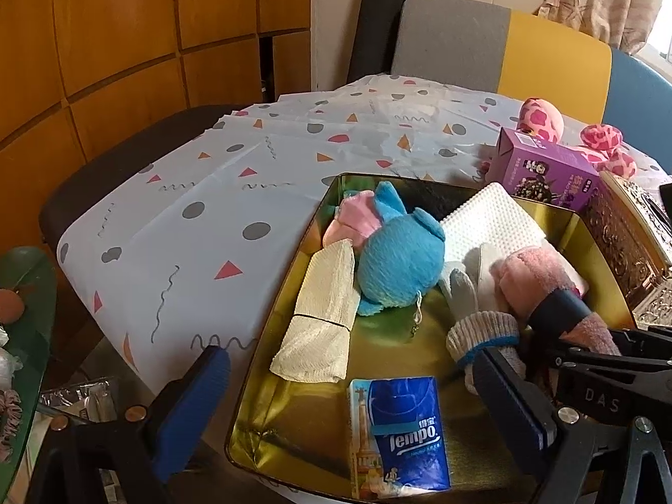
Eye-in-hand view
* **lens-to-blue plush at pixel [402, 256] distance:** 20.8 cm.
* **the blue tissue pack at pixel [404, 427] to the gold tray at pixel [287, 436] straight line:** 7.8 cm.
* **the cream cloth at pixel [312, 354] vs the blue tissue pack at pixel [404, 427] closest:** The blue tissue pack.
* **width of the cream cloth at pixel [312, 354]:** 4.4 cm.
